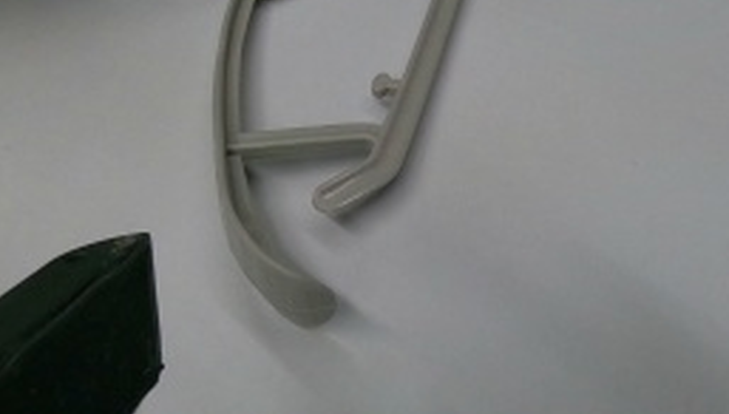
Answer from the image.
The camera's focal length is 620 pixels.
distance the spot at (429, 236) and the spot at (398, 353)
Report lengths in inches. Approximately 1.5 inches.
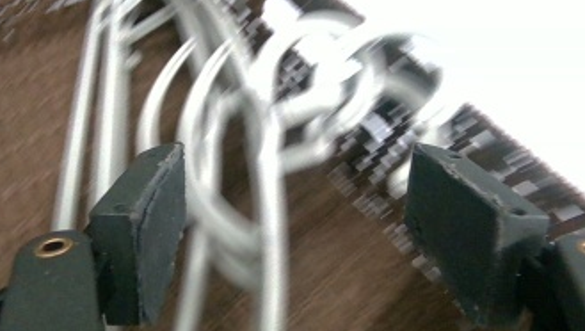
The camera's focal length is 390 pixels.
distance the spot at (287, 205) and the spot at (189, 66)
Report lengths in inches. Approximately 5.3 inches.
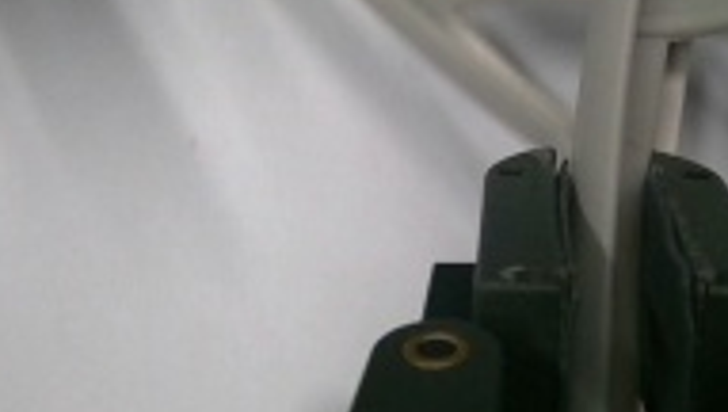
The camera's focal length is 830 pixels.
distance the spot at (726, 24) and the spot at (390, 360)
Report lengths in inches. Approximately 3.4 inches.
